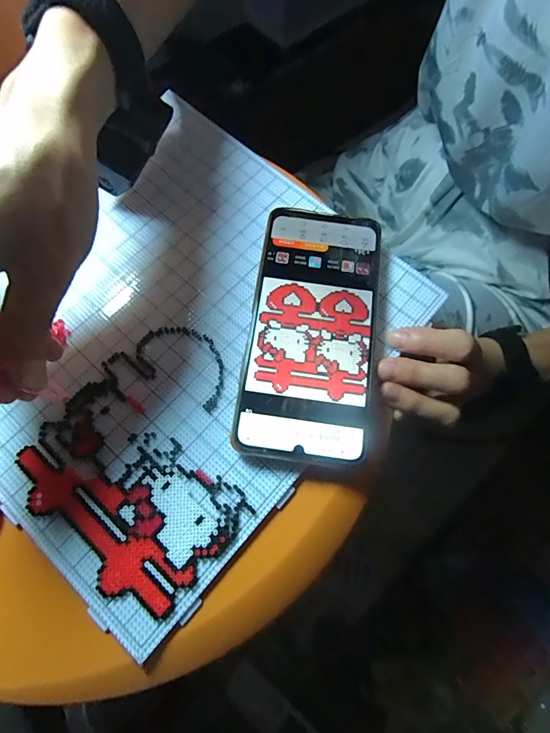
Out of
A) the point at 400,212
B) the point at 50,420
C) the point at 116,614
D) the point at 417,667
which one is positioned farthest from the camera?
the point at 417,667

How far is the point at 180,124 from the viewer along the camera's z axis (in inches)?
11.41

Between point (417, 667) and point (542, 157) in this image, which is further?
point (417, 667)

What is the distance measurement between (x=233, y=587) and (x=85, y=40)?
10.82 inches

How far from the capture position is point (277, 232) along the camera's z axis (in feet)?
0.825

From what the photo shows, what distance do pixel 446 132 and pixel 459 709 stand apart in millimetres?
674

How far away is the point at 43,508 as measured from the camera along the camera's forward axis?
20.4 cm

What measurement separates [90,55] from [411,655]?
74.8 cm

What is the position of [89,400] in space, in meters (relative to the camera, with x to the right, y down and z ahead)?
(-0.113, 0.021, 0.224)

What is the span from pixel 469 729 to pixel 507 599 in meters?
0.205

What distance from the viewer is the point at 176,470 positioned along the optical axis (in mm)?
213

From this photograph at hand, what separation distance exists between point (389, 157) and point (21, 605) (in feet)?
1.671

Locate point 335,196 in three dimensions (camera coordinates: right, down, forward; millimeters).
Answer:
(73, -205, 442)

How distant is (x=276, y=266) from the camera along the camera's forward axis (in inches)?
9.57

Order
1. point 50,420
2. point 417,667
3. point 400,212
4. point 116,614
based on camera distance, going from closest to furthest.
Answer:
point 116,614
point 50,420
point 400,212
point 417,667

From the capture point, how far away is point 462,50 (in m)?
0.250

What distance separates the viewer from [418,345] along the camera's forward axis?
225 mm

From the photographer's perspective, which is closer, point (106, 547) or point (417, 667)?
point (106, 547)

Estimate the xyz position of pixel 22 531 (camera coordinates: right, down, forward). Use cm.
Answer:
(-14.3, 9.3, 20.7)

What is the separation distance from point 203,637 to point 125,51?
1.007ft

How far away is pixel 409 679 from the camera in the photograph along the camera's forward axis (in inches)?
20.45

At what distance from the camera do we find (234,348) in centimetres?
23.8

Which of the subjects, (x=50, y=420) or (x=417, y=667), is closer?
(x=50, y=420)
